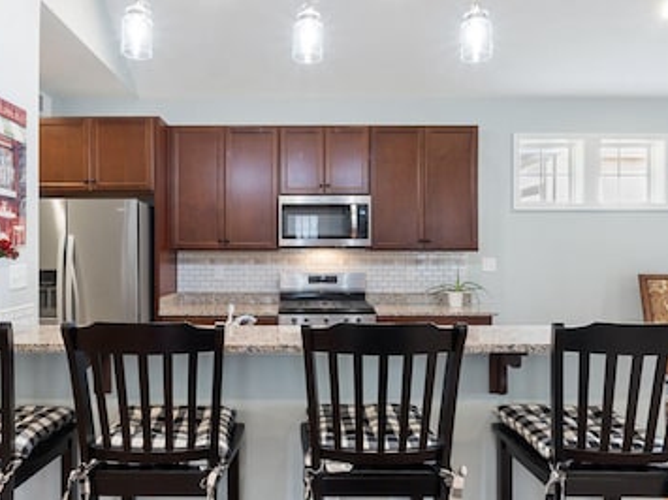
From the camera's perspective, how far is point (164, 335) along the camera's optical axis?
1540mm

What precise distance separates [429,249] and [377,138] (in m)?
0.97

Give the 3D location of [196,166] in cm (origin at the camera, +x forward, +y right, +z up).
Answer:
(472, -109, 66)

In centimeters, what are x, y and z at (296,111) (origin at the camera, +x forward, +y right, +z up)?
(518, -33, 119)

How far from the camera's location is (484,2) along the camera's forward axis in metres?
4.30

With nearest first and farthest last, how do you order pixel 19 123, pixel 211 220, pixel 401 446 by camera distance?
pixel 401 446 < pixel 19 123 < pixel 211 220

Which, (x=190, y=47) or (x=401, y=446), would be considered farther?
(x=190, y=47)

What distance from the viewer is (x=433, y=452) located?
1708 millimetres

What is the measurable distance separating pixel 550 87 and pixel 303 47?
11.3 feet

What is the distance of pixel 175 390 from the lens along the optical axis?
2.18 meters

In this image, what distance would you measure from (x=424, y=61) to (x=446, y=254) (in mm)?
1593

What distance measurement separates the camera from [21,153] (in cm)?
276

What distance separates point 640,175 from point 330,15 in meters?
3.10

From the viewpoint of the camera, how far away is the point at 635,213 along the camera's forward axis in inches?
212

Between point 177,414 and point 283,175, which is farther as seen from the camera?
point 283,175

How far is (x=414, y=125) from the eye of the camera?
198 inches

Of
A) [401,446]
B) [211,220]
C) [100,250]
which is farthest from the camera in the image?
[211,220]

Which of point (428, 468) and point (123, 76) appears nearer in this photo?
point (428, 468)

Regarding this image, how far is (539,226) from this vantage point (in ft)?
17.4

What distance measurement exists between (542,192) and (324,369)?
377 centimetres

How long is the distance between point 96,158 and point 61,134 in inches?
12.3

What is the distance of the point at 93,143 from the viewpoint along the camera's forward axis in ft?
14.3

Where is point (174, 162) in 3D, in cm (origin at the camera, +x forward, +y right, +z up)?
(471, -127, 69)
